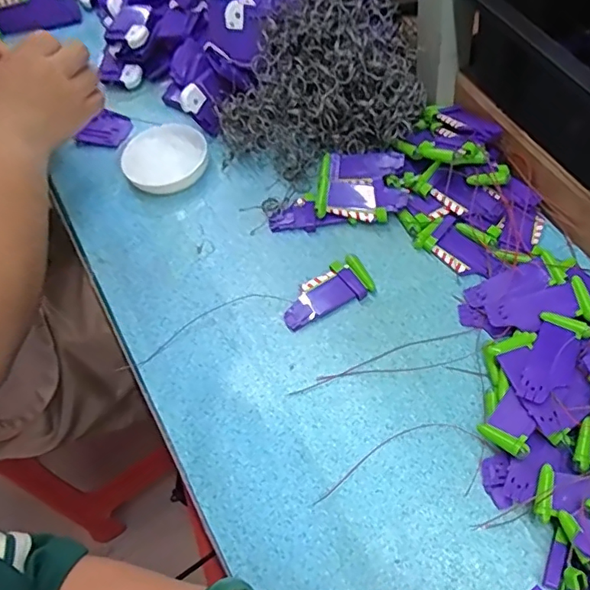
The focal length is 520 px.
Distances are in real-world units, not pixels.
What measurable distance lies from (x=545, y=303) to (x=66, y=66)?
0.510 m

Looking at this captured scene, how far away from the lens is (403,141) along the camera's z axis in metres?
0.546

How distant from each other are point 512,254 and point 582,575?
28.4 centimetres

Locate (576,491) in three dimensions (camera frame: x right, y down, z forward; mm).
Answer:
(205, 143, 338)

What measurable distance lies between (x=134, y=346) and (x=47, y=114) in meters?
0.228

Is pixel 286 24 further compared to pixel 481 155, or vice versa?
pixel 286 24

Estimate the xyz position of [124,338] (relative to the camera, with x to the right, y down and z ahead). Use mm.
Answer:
(-155, 46, 523)

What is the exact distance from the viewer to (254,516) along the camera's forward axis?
40.7cm

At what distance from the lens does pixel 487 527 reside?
36.1cm

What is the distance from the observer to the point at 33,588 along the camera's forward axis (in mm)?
339

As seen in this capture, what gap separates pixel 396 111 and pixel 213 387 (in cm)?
32.4

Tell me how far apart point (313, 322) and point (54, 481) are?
0.826 metres

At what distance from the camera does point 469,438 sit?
1.326 feet

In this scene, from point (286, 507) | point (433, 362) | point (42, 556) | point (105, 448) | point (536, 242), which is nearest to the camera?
point (42, 556)

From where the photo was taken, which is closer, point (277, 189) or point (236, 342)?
point (236, 342)

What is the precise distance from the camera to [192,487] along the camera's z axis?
0.429 m

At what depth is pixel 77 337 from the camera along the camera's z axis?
68.7 cm

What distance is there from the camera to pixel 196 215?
23.53 inches

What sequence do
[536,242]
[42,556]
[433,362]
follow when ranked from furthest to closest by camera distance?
[536,242] → [433,362] → [42,556]

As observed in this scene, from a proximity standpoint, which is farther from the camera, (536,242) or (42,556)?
(536,242)

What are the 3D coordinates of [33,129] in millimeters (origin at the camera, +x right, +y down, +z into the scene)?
(-231, -143, 551)

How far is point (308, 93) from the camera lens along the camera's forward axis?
0.583 m

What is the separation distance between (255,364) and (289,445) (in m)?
0.086
